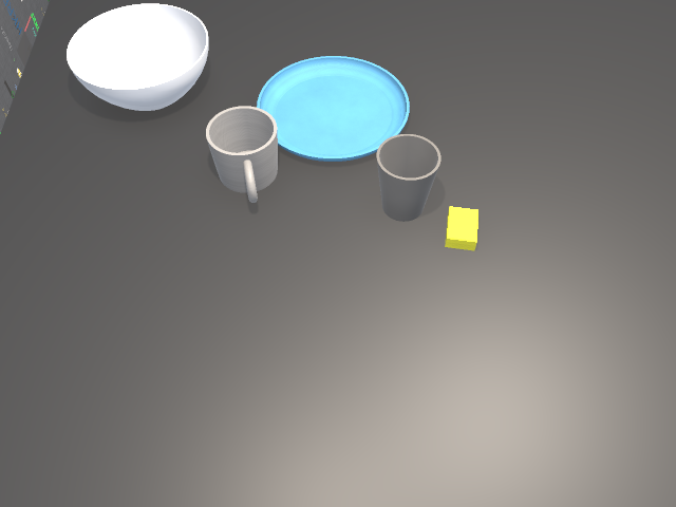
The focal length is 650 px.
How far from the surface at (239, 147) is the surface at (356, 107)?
6.6 inches.

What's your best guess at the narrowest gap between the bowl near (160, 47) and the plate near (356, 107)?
3.0 inches.

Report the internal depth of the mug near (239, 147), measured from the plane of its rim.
2.5 inches.

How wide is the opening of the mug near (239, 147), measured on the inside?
2.9 inches.

